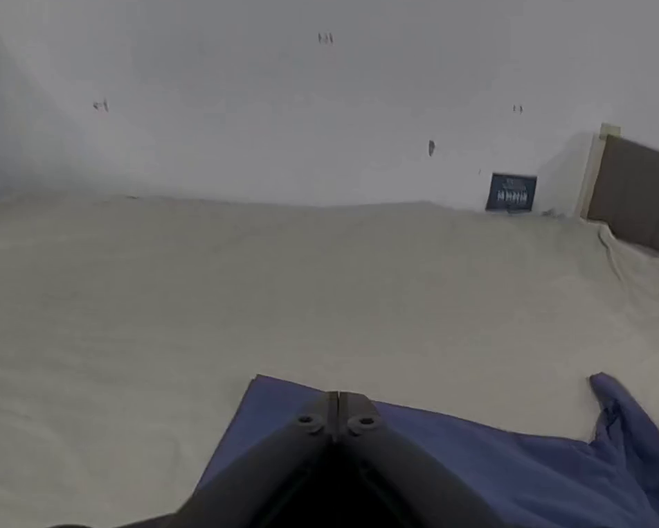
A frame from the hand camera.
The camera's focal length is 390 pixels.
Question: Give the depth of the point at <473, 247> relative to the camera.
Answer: 86.6 centimeters

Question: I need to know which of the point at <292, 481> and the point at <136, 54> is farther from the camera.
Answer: the point at <136, 54>

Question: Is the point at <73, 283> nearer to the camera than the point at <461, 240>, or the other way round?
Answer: the point at <73, 283>

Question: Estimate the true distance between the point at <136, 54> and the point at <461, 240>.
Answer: 100.0 centimeters

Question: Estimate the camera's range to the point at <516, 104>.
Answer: 104.3 centimeters

